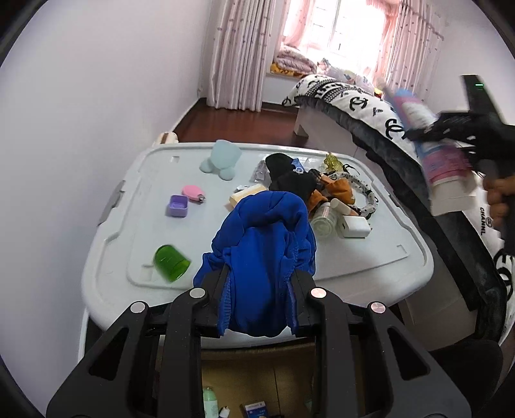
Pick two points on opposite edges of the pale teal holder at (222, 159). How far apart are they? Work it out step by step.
Real size ≈ 7.4 cm
Edges: (215, 174), (228, 141)
Size in pixels = √((228 - 215)² + (174 - 141)²) = 35 px
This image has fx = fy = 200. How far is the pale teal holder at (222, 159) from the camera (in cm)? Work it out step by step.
Depth = focal length × real size / size in pixels = 200 × 7.4 / 35 = 42.3 cm
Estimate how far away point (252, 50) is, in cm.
145.3
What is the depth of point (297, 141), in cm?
154.0
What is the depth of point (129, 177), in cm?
34.4
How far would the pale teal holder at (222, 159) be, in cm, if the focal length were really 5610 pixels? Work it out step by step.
Depth = focal length × real size / size in pixels = 5610 × 7.4 / 35 = 1186.1 cm
